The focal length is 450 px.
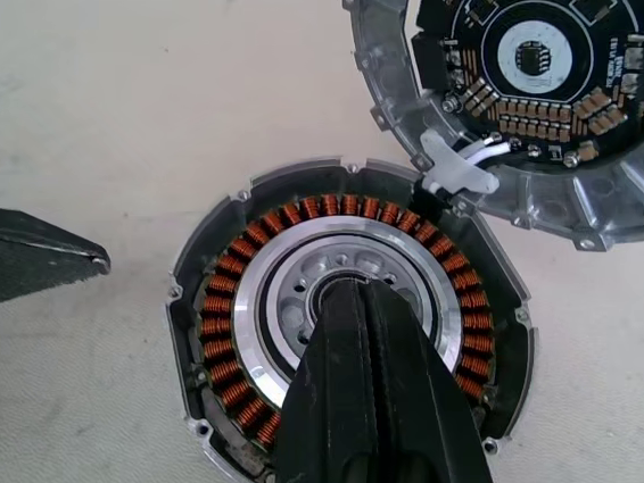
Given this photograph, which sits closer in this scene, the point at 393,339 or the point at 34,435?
the point at 393,339

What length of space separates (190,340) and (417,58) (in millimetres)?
80

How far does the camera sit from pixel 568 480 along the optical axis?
0.105 m

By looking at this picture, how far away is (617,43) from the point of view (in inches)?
2.77

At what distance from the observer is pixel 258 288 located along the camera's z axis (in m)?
0.103

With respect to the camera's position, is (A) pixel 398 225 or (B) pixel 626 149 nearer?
(B) pixel 626 149

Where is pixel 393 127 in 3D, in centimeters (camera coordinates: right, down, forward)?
(1.7, -2.8, 10.9)

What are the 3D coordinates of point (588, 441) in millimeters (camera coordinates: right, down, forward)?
(64, 48, 109)

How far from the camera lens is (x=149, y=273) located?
4.83 inches

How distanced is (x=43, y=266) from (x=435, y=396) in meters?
0.081

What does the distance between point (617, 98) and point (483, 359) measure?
57 millimetres

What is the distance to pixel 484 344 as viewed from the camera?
0.328 feet

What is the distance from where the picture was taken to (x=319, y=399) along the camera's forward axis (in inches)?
2.50

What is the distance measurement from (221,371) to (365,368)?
0.041 meters

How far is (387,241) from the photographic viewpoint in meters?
0.110

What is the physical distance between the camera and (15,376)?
0.357ft

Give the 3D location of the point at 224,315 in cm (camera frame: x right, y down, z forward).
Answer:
(-2.2, 1.7, 10.2)

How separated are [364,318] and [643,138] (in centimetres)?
5.6

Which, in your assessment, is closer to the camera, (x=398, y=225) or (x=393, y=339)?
(x=393, y=339)

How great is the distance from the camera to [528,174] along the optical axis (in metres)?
0.093

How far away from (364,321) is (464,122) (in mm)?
53
